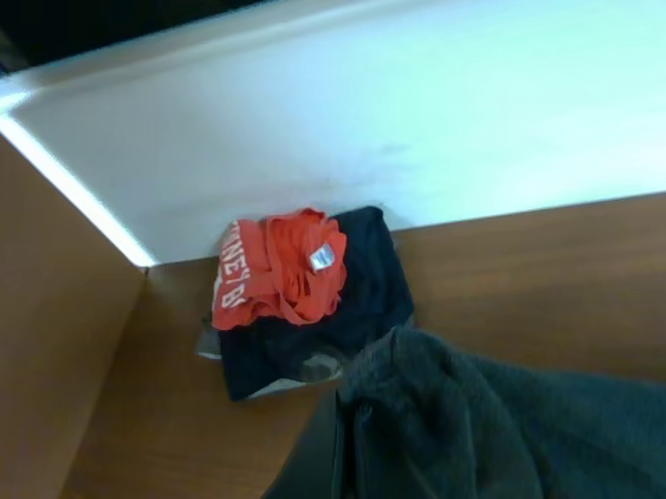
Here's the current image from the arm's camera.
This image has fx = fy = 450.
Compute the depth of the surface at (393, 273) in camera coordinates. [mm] 657 mm
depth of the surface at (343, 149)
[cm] 65.7 cm
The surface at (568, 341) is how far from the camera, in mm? 570 mm
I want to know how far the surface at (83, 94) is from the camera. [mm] 622 mm
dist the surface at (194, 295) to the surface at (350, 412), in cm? 77.5 cm
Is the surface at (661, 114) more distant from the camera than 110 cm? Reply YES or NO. NO
